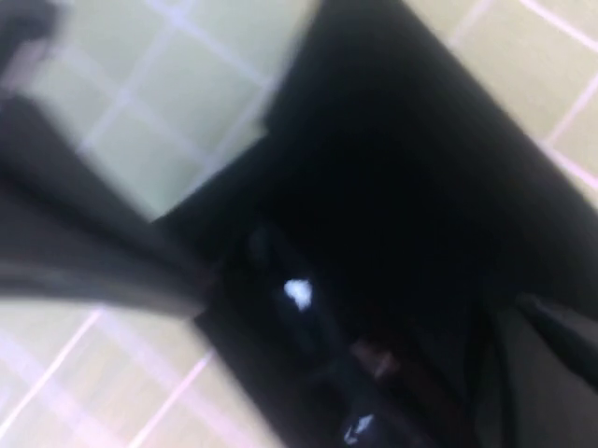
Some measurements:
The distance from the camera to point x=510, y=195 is 202 millimetres.
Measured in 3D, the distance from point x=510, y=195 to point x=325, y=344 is 84 millimetres.
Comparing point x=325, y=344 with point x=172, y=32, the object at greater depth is point x=172, y=32.
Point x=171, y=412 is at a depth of 231 millimetres.
